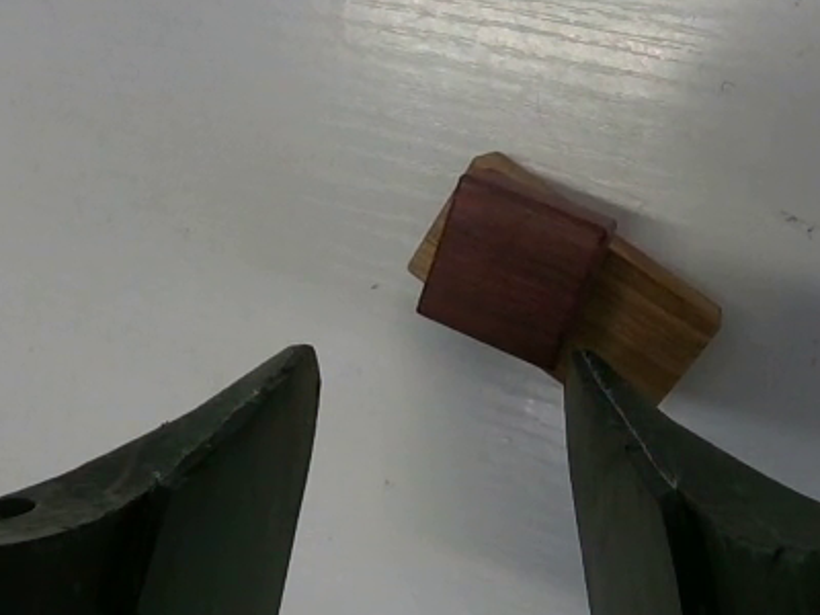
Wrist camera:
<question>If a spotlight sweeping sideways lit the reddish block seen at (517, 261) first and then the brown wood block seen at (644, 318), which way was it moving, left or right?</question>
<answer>Right.</answer>
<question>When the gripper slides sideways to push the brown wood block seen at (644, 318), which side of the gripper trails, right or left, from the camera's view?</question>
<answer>Left.</answer>
